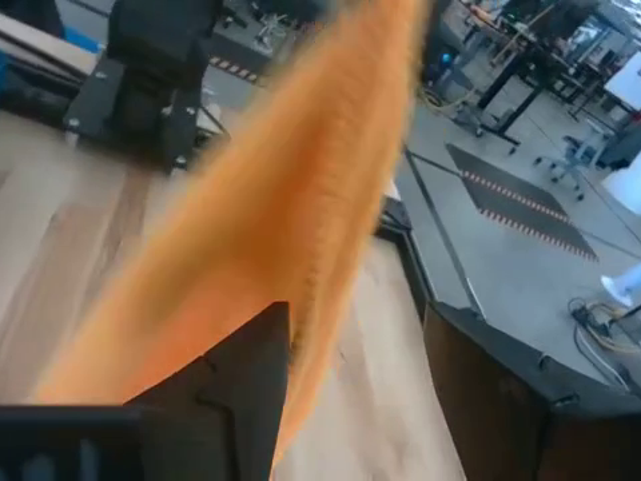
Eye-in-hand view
Q: Compute the depth of the spot at pixel 338,138 in camera coordinates. Use a full sentence.
A: The spot at pixel 338,138 lies at roughly 9.0 centimetres from the camera.
Q: The spot at pixel 570,221 — depth? Use a full sentence.
A: The distance from the camera to the spot at pixel 570,221 is 405.6 centimetres.
Q: depth from camera for the spot at pixel 473,78
Use a full sentence.
A: Relative to the camera, the spot at pixel 473,78 sits at a depth of 478.2 centimetres.
Q: How much extra depth does the spot at pixel 517,119 have over the spot at pixel 314,434? Use a full sentence.
A: Relative to the camera, the spot at pixel 517,119 is deeper than the spot at pixel 314,434 by 485.5 centimetres.
Q: By how much does the camera's distance to the spot at pixel 393,275 exceed its distance to the spot at pixel 357,62? Use a full sentence.
A: Seen from the camera, the spot at pixel 393,275 lies further off than the spot at pixel 357,62 by about 47.7 centimetres.
